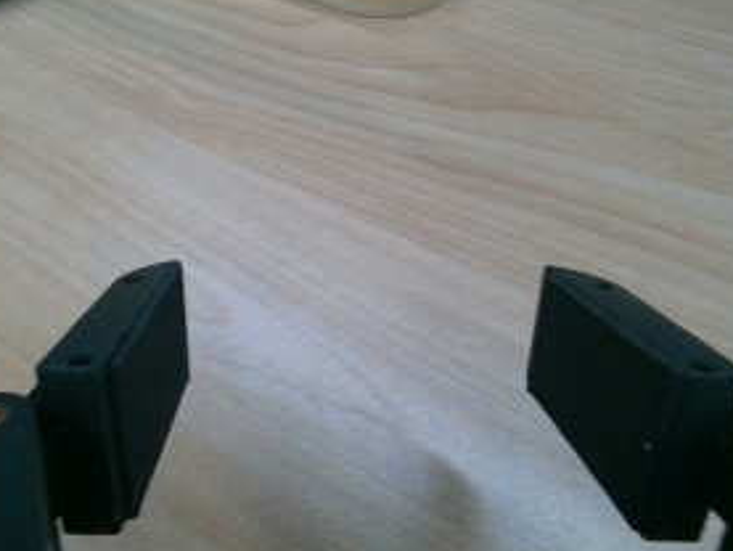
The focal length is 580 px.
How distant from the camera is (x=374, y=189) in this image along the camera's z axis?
0.169m

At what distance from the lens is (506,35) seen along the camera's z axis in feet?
0.747

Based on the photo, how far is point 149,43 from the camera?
0.659 ft

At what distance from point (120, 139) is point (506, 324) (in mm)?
124

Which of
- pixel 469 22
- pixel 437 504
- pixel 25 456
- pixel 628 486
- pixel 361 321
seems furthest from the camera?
pixel 469 22

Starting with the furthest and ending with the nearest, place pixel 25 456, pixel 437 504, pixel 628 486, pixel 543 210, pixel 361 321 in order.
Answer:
1. pixel 543 210
2. pixel 361 321
3. pixel 437 504
4. pixel 628 486
5. pixel 25 456

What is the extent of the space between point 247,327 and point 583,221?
10.0 cm

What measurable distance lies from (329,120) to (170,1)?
9.3cm

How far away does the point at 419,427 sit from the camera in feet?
0.414

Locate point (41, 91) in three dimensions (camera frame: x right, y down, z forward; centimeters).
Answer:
(-10.6, -6.0, 17.9)

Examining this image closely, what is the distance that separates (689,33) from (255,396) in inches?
9.02

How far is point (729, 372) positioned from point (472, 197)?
0.353 feet

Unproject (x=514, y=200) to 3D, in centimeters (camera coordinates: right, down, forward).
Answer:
(4.3, -2.2, 17.3)

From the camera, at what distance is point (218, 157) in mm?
169

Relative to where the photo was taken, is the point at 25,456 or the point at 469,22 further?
the point at 469,22

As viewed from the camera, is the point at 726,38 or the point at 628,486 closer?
the point at 628,486

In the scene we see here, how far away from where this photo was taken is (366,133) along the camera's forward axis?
18.4 cm

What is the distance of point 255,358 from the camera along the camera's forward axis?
13.1 centimetres

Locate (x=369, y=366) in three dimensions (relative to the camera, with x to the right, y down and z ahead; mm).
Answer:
(0, 21, 133)

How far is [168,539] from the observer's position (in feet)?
0.346

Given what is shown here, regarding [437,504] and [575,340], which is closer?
[575,340]

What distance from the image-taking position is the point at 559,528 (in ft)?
0.384
